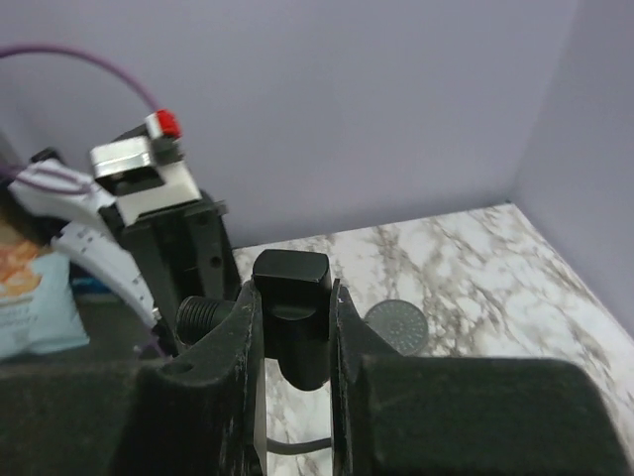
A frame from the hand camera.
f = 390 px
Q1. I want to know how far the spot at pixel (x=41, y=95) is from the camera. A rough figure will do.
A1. 0.62 m

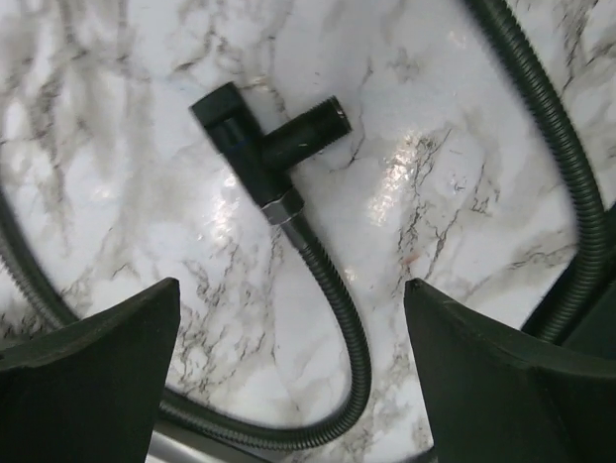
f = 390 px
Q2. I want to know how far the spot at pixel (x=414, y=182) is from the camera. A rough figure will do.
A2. 0.21 m

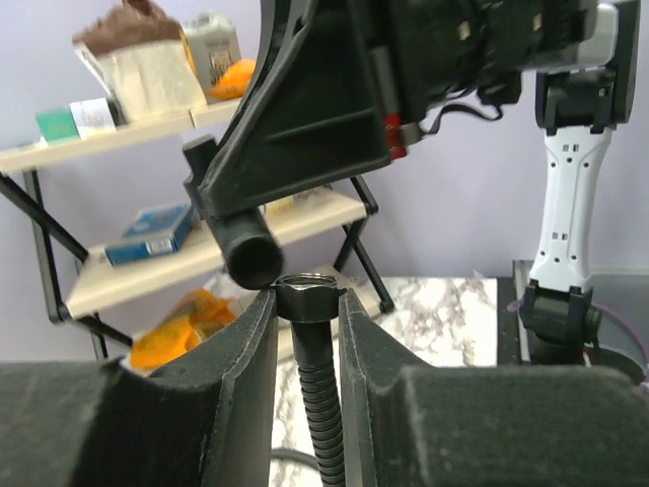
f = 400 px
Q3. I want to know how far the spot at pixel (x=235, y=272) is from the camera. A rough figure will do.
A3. 0.13 m

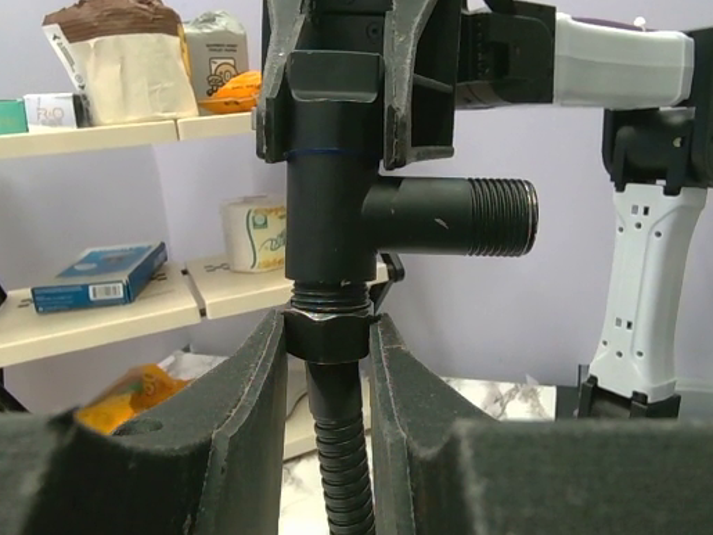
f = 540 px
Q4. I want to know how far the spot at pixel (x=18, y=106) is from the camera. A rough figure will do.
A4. 0.54 m

